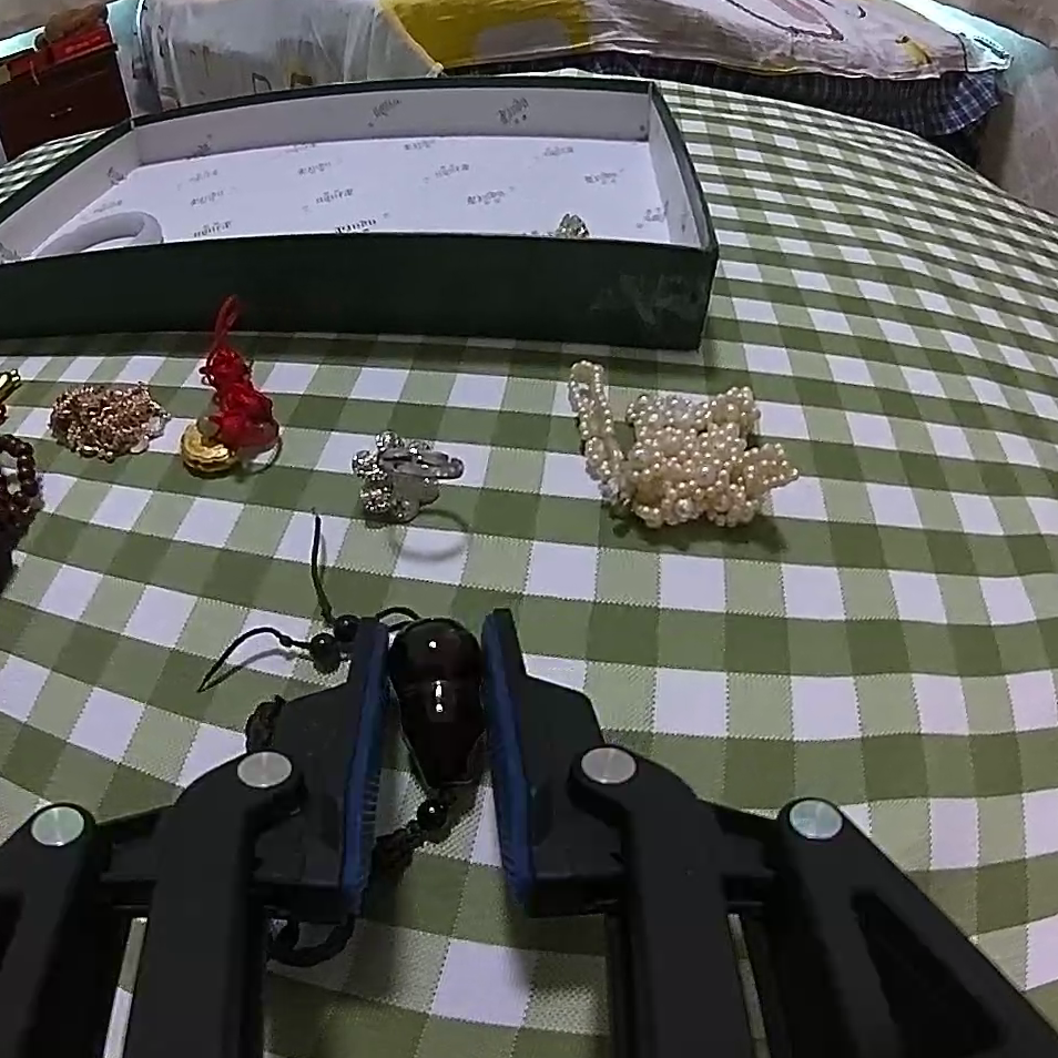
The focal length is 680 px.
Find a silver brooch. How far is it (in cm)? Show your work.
Location: (404, 474)
Endpoints: (362, 507), (430, 445)
Apparent span = √((430 − 362)² + (507 − 445)²) = 92 px
Physical span ≈ 2.3 cm
Distance from the camera = focal length × physical span / apparent span = 680 × 2.3 / 92 = 17.0 cm
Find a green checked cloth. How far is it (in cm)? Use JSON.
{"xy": [983, 414], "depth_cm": 16.5}
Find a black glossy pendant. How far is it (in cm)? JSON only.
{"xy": [435, 659], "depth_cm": 11.4}
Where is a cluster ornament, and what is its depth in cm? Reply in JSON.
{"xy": [693, 464], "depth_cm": 14.3}
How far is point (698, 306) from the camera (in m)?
0.182
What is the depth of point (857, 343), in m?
0.194
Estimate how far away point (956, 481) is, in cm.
14.8
